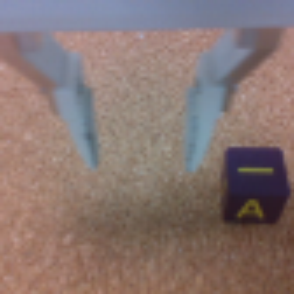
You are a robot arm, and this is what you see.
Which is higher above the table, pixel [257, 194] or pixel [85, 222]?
Pixel [257, 194]
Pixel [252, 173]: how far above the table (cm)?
3.5 centimetres
